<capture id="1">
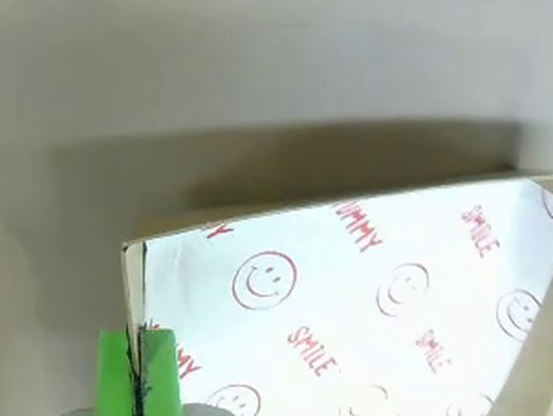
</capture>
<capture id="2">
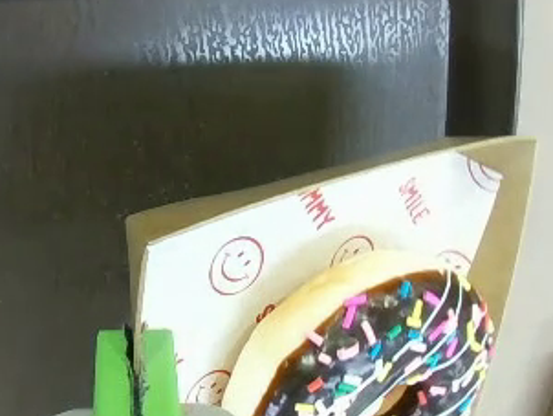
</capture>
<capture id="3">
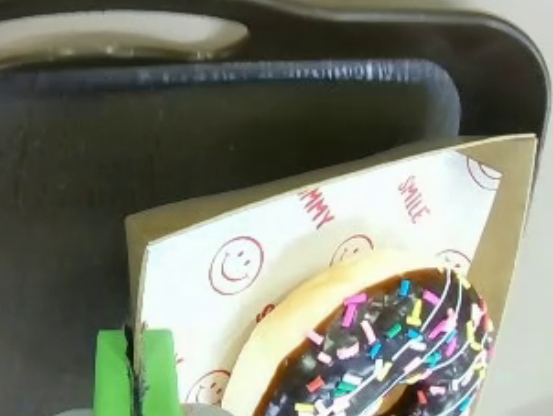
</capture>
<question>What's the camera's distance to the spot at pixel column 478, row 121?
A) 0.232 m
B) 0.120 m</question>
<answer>A</answer>
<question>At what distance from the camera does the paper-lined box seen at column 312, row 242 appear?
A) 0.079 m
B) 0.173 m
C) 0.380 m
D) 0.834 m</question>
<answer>B</answer>
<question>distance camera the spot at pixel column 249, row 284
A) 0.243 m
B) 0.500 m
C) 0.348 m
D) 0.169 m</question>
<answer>D</answer>
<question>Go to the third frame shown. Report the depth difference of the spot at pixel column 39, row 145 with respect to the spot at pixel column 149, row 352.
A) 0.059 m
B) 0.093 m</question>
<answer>A</answer>
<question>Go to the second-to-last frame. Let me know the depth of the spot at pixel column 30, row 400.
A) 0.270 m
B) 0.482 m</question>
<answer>A</answer>
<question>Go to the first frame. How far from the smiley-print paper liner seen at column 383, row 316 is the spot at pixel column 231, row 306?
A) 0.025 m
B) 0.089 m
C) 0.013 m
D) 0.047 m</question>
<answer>D</answer>
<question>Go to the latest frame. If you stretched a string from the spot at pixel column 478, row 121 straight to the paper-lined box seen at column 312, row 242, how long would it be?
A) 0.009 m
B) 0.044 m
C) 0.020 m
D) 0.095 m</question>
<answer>D</answer>
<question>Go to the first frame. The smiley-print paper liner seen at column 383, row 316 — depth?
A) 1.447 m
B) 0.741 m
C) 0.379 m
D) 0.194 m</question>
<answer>D</answer>
